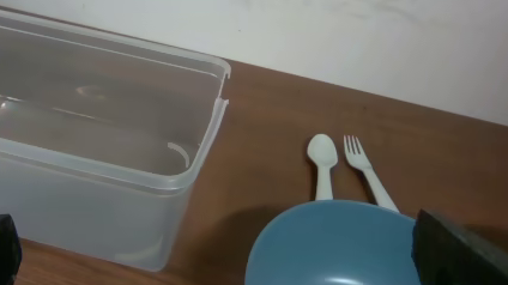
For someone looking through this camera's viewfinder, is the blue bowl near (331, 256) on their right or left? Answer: right
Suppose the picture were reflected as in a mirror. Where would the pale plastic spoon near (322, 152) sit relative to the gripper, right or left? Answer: left
